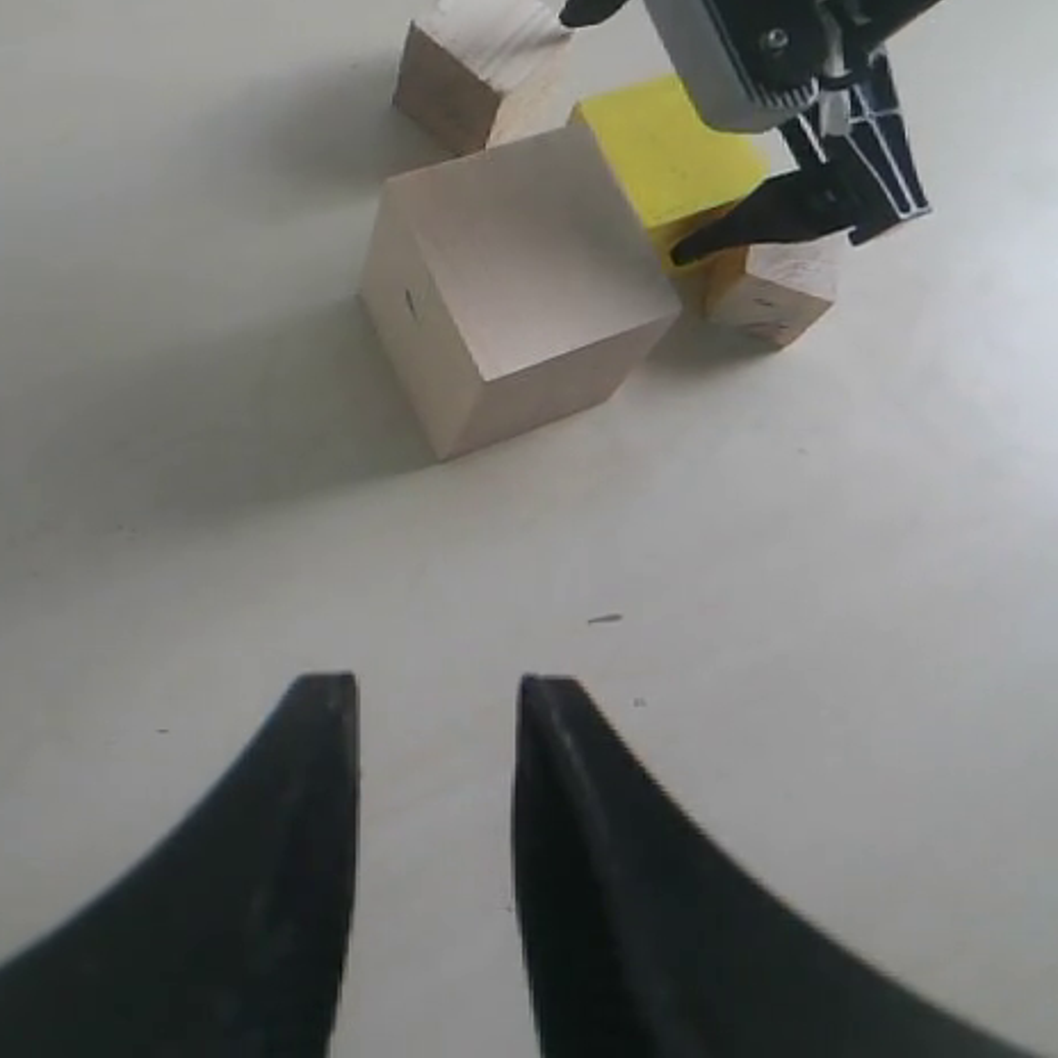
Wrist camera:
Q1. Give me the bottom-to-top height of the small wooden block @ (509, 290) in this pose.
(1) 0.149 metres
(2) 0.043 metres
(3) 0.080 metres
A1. (3)

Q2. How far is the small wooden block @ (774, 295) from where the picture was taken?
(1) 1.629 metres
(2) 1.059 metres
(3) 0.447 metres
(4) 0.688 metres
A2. (3)

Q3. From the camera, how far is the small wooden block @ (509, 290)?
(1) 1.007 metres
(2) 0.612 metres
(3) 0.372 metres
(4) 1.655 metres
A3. (3)

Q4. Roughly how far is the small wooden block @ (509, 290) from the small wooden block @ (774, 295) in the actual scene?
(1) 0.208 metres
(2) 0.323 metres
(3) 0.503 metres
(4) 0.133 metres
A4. (4)

